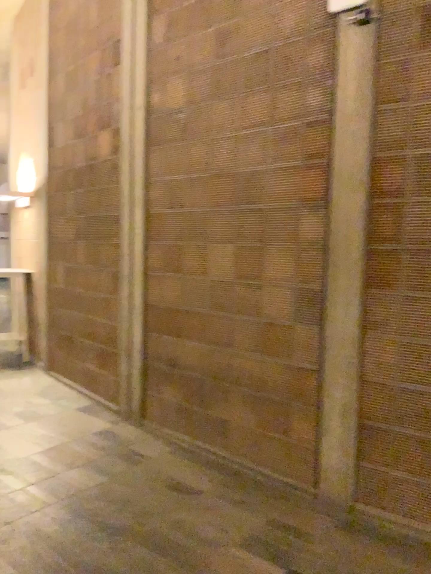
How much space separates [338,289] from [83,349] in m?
3.02

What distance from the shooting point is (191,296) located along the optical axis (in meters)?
3.63

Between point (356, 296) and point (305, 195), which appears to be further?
point (305, 195)

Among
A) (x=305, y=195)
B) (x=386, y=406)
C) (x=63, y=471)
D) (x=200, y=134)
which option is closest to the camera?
(x=386, y=406)

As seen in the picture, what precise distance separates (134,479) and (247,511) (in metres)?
0.78

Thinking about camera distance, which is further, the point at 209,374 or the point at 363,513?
the point at 209,374

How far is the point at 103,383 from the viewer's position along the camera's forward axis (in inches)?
180

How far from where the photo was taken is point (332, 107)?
279 centimetres

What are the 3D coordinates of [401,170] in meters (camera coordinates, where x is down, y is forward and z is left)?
(-0.62, 2.58, -1.00)

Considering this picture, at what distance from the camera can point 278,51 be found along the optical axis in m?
3.03

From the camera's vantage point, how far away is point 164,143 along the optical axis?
3.77m

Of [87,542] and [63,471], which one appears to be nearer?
[87,542]

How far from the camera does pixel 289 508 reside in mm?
2830

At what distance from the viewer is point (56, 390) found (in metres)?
4.92

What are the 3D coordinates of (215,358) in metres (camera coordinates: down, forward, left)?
(0.54, 3.50, 0.01)

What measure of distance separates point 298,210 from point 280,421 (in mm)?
1369

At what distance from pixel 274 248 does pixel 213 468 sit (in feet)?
5.13

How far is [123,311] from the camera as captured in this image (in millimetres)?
4184

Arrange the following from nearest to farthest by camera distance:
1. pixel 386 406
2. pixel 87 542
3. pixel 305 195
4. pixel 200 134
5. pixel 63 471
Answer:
pixel 87 542 → pixel 386 406 → pixel 305 195 → pixel 63 471 → pixel 200 134

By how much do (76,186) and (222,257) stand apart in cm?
234

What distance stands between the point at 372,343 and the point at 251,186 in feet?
4.22

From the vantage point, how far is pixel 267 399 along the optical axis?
321cm

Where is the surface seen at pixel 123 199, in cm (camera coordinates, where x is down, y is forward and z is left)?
(-73, 410, 79)
